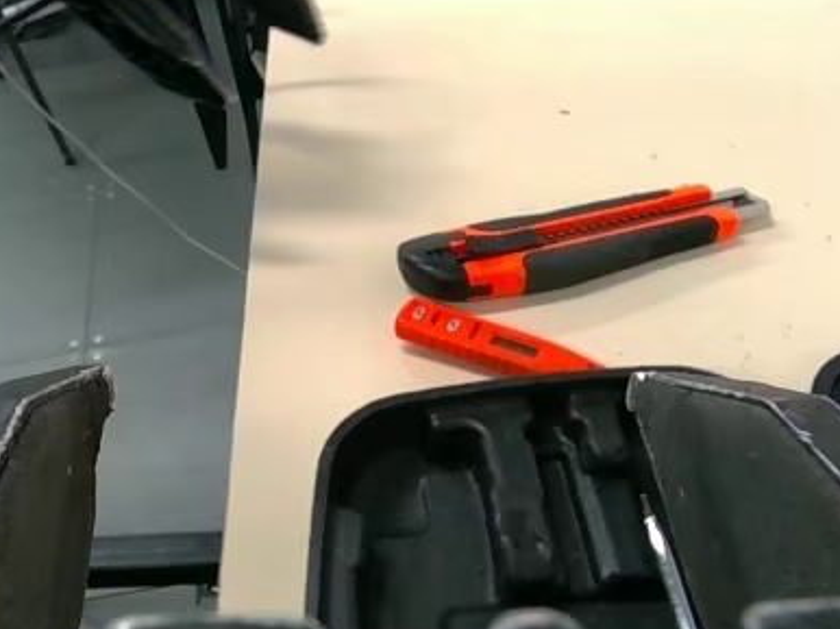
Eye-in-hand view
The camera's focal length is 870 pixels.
How big is the orange-and-black-handled screwdriver at x=575, y=244 along its longest side in meters?
approx. 0.152 metres

